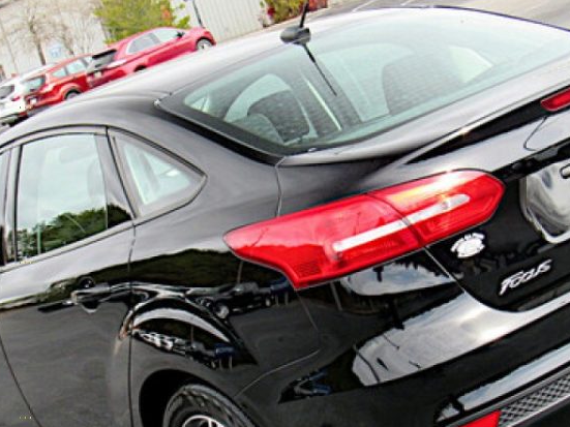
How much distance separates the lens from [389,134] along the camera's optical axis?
3.54 metres

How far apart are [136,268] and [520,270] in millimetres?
1263

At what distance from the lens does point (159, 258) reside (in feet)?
12.5

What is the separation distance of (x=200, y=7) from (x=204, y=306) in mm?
50236

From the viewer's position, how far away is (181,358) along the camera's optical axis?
3.68 m

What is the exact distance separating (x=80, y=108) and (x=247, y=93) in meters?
0.76

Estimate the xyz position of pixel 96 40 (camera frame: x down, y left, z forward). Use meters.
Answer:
(-8.36, 9.13, 59.14)

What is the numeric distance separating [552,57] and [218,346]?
1537 mm

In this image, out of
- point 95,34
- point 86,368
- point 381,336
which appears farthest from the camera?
point 95,34

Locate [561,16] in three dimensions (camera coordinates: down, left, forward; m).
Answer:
(-3.26, -4.57, 20.02)

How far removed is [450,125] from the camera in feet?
11.3

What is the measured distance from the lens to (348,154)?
136 inches

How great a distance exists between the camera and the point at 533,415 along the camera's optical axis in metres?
3.32

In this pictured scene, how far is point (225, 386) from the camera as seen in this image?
3.56 metres

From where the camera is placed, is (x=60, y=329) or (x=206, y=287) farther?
(x=60, y=329)

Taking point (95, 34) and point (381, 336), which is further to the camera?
point (95, 34)

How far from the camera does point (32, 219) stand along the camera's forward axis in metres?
4.60

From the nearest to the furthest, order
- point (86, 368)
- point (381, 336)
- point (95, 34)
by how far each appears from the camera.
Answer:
point (381, 336) < point (86, 368) < point (95, 34)

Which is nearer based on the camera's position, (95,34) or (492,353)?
(492,353)

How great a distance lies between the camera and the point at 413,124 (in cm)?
359

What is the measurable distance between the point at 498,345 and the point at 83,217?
5.50ft

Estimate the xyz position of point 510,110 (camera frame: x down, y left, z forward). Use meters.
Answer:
(-0.30, -0.65, 3.45)

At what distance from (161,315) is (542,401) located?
1202 millimetres
